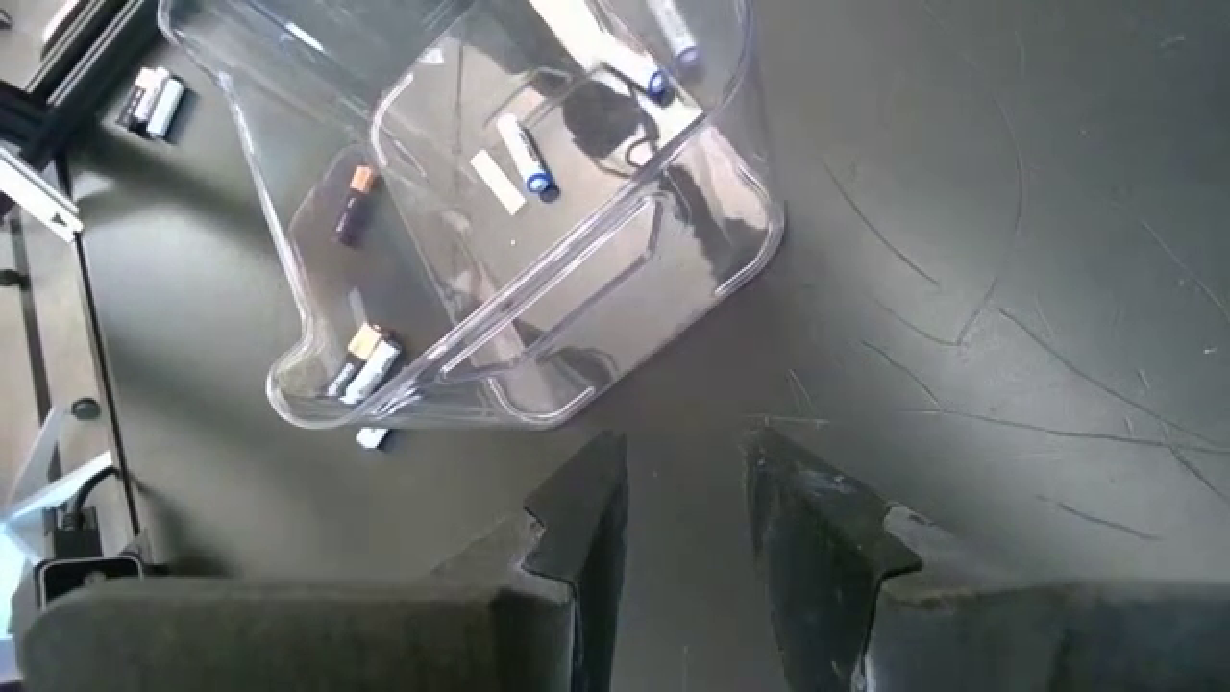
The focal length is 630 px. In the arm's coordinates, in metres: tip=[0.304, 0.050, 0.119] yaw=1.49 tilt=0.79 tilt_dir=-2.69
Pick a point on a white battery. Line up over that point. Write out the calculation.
White battery: pixel (527, 160)
Going straight down, the gripper lands at: (814, 500)
Error right in the image ≈ -0.111 m
Error up in the image ≈ 0.155 m
Image right, in the arm's axes = (cos(yaw), sin(yaw)) = (cos(1.49), sin(1.49)) = (0.081, 0.997)
Image up, in the arm's axes = (-sin(yaw), cos(yaw)) = (-0.997, 0.081)
Move = error right × image right + error up × image up = -0.111 × (0.081, 0.997) + 0.155 × (-0.997, 0.081) = (-0.164, -0.098) m
Target = tip + move = (0.304, 0.050) + (-0.164, -0.098) = (0.140, -0.048) m
Length of the move = √((-0.164)² + (-0.098)²) = 0.191 m
Lined up before the move (within 0.02 m)? 0.191 ≥ 0.02, so no
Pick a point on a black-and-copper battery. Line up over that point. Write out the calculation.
Black-and-copper battery: pixel (356, 212)
Going straight down, the gripper lands at: (814, 500)
Error right in the image ≈ -0.224 m
Error up in the image ≈ 0.157 m
Image right, in the arm's axes = (cos(yaw), sin(yaw)) = (cos(1.49), sin(1.49)) = (0.081, 0.997)
Image up, in the arm's axes = (-sin(yaw), cos(yaw)) = (-0.997, 0.081)
Move = error right × image right + error up × image up = -0.224 × (0.081, 0.997) + 0.157 × (-0.997, 0.081) = (-0.175, -0.211) m
Target = tip + move = (0.304, 0.050) + (-0.175, -0.211) = (0.129, -0.161) m
Length of the move = √((-0.175)² + (-0.211)²) = 0.274 m
Lined up before the move (within 0.02 m)? 0.274 ≥ 0.02, so no
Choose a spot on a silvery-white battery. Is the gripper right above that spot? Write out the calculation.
Silvery-white battery: pixel (391, 346)
Going straight down, the gripper lands at: (814, 500)
Error right in the image ≈ -0.187 m
Error up in the image ≈ 0.076 m
Image right, in the arm's axes = (cos(yaw), sin(yaw)) = (cos(1.49), sin(1.49)) = (0.081, 0.997)
Image up, in the arm's axes = (-sin(yaw), cos(yaw)) = (-0.997, 0.081)
Move = error right × image right + error up × image up = -0.187 × (0.081, 0.997) + 0.076 × (-0.997, 0.081) = (-0.091, -0.180) m
Target = tip + move = (0.304, 0.050) + (-0.091, -0.180) = (0.213, -0.130) m
Length of the move = √((-0.091)² + (-0.180)²) = 0.202 m
Lined up (within 0.02 m)? 0.202 ≥ 0.02, so no
